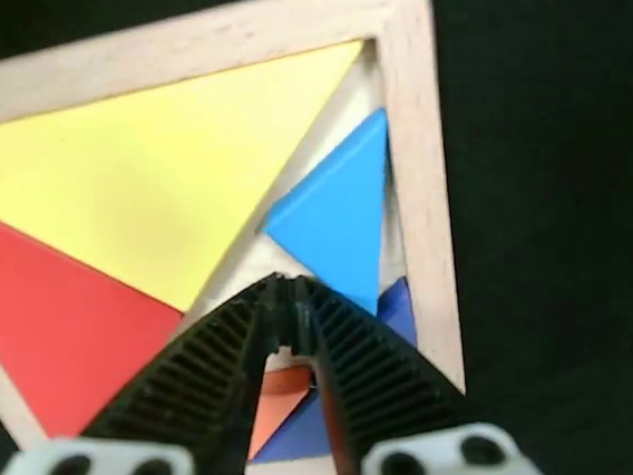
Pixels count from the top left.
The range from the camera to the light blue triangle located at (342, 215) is 10.9 cm.
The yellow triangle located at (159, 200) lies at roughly 10.6 cm from the camera.
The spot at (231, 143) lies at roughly 10.1 cm from the camera.
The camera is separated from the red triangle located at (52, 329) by 12.2 cm.
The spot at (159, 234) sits 11.0 cm from the camera.
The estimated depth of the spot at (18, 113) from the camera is 9.8 cm.
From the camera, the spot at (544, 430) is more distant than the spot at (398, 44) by 4.9 cm.
